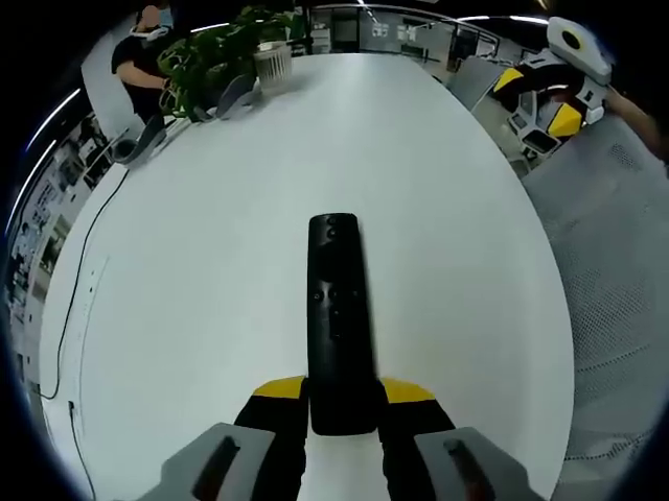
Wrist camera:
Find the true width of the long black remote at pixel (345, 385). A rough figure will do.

3 centimeters

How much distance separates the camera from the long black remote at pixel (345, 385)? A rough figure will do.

10 centimeters

